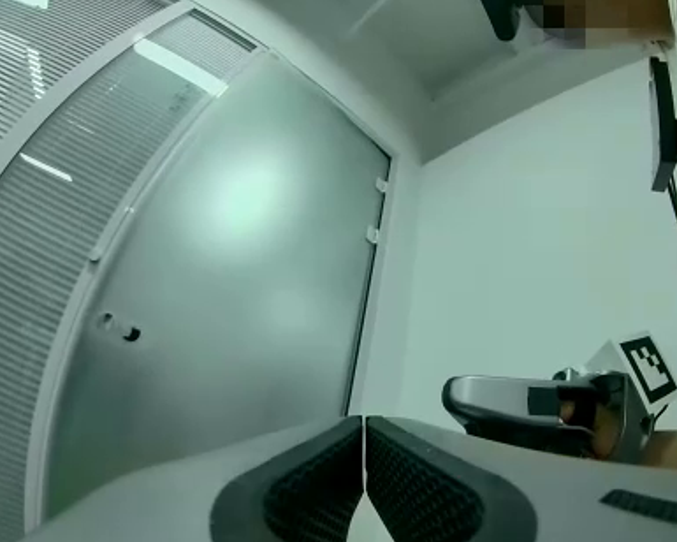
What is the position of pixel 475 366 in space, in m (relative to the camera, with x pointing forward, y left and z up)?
(0.835, -0.487, -0.340)

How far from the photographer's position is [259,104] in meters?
0.959

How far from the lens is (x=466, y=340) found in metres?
0.907

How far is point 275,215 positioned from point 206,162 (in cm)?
28.2

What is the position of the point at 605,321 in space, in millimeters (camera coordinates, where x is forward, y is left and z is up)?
(565, -798, -139)

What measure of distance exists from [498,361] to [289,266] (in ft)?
2.583

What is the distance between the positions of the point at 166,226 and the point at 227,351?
39.1 cm

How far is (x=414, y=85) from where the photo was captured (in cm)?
186.4

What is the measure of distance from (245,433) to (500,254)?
3.613 ft

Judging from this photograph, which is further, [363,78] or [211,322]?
[363,78]

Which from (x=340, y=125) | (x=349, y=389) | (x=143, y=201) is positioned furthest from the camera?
(x=340, y=125)

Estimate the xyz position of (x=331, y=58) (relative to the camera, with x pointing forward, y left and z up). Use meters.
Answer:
(1.297, 0.060, 1.198)

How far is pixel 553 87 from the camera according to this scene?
4.108 feet

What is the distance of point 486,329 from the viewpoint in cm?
86.6

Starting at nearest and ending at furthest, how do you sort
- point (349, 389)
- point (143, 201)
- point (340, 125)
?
point (143, 201) < point (349, 389) < point (340, 125)

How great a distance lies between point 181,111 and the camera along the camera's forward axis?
0.775 metres

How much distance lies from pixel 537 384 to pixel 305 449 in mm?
146

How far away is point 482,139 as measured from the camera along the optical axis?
1302 mm

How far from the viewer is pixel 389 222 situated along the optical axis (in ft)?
4.005

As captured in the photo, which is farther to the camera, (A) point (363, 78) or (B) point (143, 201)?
(A) point (363, 78)

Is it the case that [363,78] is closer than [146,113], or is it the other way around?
[146,113]

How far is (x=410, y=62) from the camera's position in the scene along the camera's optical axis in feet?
6.258

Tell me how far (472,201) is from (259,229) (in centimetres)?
97.8
